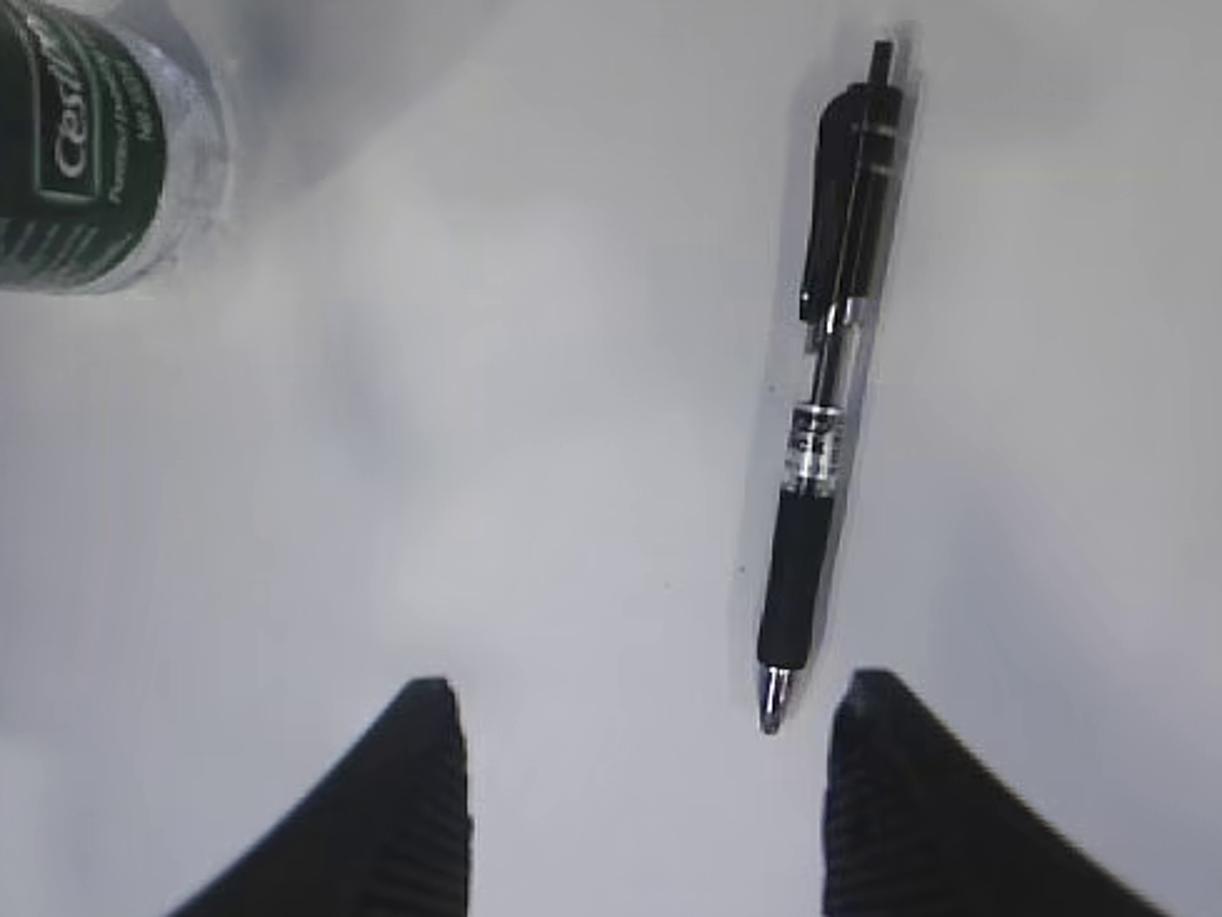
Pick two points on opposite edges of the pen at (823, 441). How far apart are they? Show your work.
Actual span ≈ 12.7 cm
Edges: (795, 681), (867, 80)
Apparent span = √((867 − 795)² + (681 − 80)²) = 605 px
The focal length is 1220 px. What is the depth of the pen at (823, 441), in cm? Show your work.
Depth = focal length × actual span ÷ apparent span = 1220 × 12.7 ÷ 605 = 25.6 cm
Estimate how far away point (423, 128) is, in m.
0.279
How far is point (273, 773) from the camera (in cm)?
30.7
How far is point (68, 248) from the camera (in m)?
0.245
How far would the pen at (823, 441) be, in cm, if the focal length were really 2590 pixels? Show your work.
Depth = focal length × actual span ÷ apparent span = 2590 × 12.7 ÷ 605 = 54.4 cm
